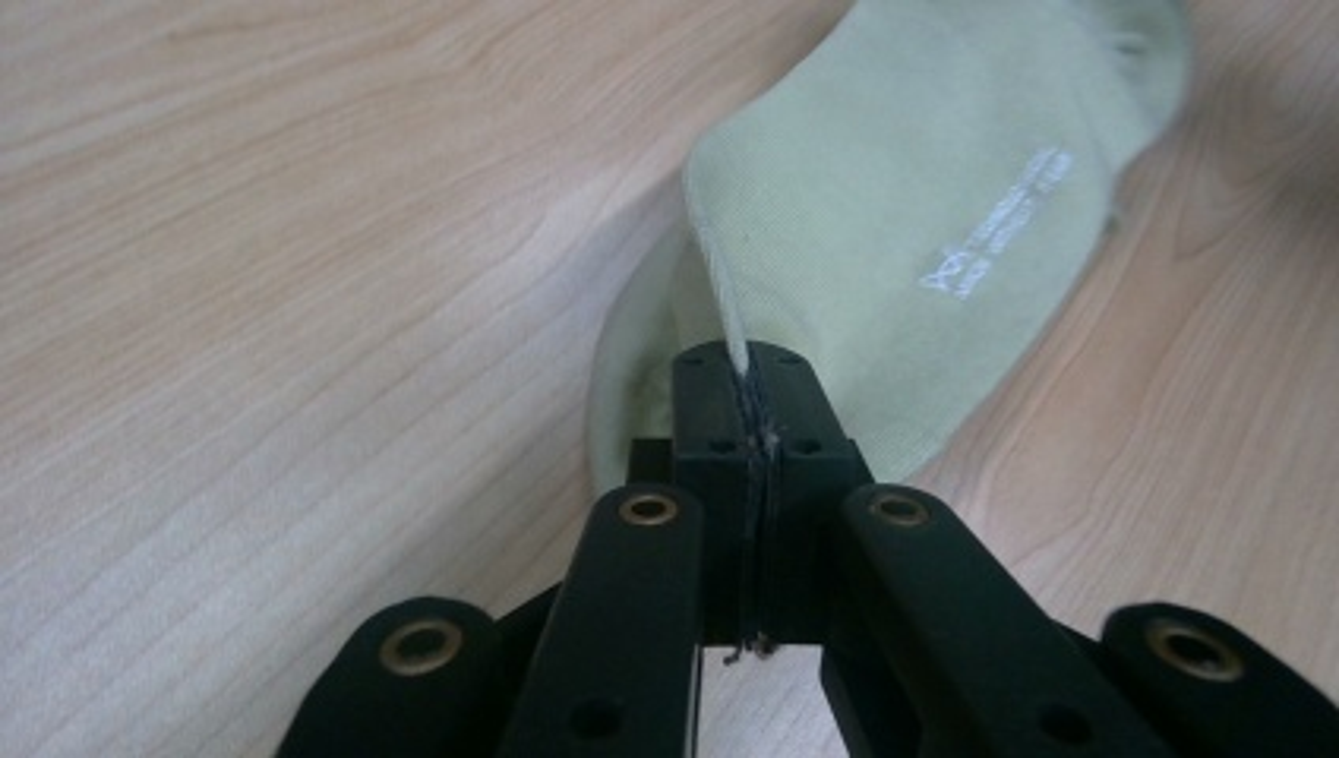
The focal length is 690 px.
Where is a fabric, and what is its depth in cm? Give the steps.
Location: (885, 238)
Edge pixels: (706, 138), (1037, 330)
Span in the image = sqrt((1037 - 706)^2 + (330 - 138)^2) = 383 px
Physical span: about 9.0 cm
Depth = focal length * physical span / span in the image = 690 * 9.0 / 383 = 16.2 cm
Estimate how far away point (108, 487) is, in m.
0.123
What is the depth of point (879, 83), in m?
0.170
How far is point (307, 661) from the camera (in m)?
0.118
